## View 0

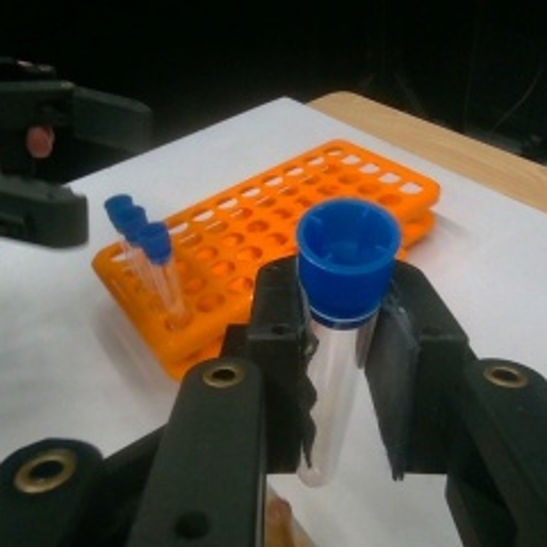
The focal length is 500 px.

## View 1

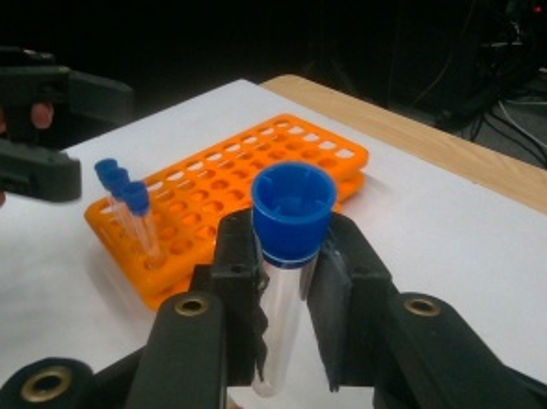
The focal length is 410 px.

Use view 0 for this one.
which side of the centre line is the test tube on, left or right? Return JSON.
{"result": "left"}
